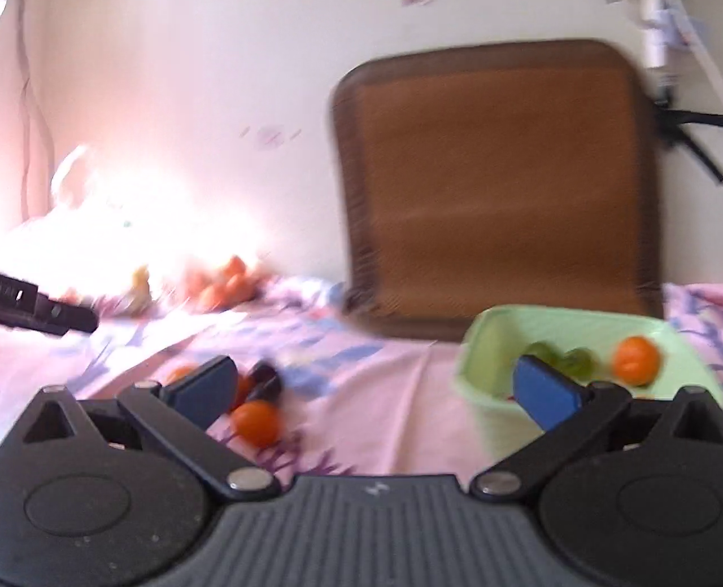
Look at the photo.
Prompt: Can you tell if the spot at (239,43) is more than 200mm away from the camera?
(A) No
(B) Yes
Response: B

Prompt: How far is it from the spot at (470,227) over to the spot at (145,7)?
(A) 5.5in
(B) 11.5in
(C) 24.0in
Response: C

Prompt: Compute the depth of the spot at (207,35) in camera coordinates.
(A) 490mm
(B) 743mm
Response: A

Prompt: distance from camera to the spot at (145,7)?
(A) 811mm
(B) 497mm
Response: B

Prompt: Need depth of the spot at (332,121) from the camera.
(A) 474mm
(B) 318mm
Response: A

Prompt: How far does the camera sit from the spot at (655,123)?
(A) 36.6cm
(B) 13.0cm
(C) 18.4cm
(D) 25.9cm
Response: A

